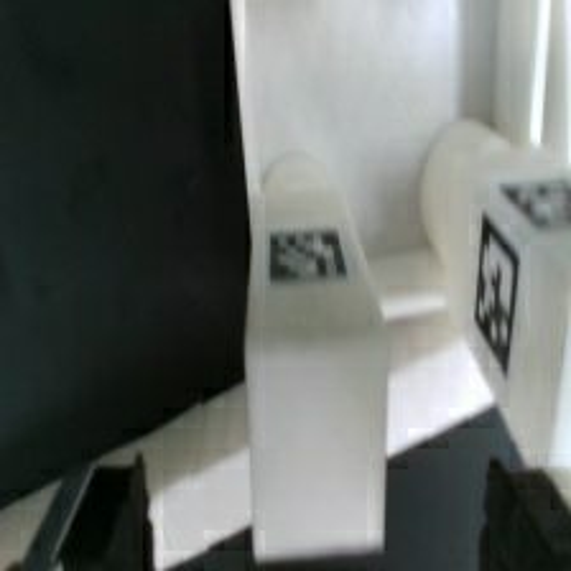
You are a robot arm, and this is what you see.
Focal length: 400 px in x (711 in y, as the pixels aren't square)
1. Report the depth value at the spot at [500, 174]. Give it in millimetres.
133 mm
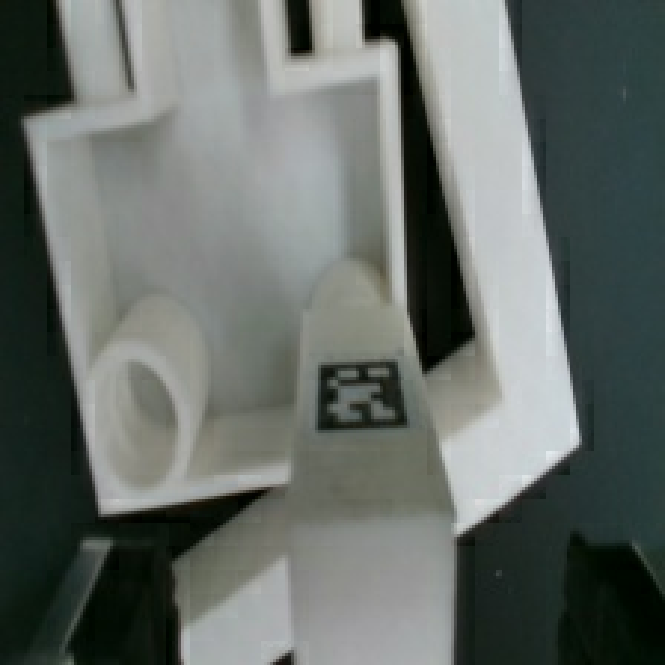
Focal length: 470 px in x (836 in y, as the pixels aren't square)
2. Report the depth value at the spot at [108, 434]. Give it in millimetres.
150 mm
